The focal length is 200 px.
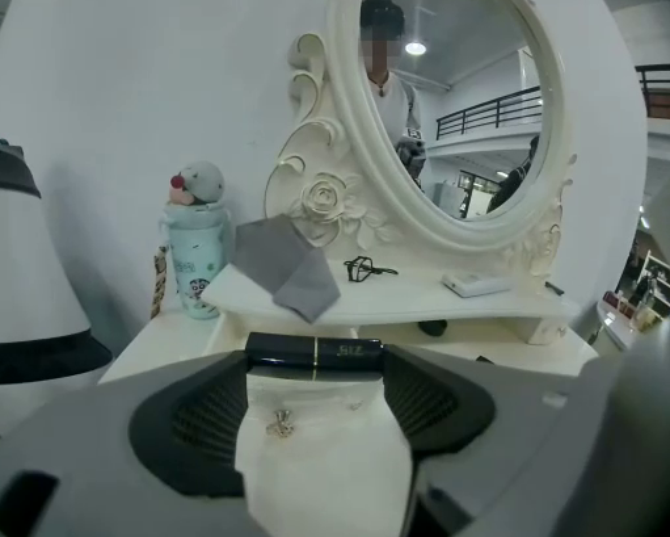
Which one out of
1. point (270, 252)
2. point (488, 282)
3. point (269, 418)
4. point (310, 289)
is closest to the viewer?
point (269, 418)

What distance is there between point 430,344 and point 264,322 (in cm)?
26.6

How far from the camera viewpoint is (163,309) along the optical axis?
0.25 meters

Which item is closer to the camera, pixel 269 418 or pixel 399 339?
pixel 269 418

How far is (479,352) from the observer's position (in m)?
0.30

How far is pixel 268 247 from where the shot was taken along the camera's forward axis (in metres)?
0.24

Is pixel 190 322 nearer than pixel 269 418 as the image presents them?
No

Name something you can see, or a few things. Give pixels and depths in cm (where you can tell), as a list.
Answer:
- black tube (315, 352): 9.2 cm
- small metal knob (278, 422): 14.2 cm
- oval mirror (449, 95)

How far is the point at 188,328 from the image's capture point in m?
0.24

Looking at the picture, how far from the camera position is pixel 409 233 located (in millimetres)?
303

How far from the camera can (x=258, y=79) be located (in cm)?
18.8

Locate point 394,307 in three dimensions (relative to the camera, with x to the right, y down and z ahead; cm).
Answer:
(6.8, 4.6, 22.7)

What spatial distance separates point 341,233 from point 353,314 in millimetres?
137

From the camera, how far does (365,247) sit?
311 mm

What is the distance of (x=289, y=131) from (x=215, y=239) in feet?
0.58

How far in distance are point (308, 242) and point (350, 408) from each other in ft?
0.73

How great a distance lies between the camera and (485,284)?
0.947 feet

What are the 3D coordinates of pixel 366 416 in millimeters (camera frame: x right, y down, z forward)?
(37, 160, 190)
